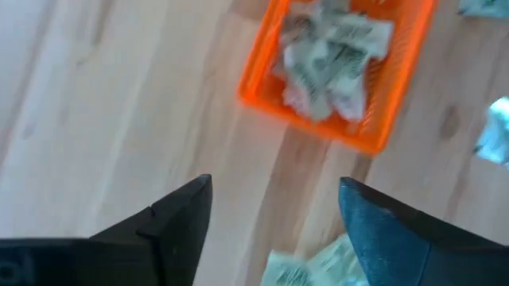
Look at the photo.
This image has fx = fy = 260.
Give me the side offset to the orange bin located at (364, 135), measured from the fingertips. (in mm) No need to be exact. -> 76 mm to the right
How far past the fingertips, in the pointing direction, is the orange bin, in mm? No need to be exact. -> 99 mm
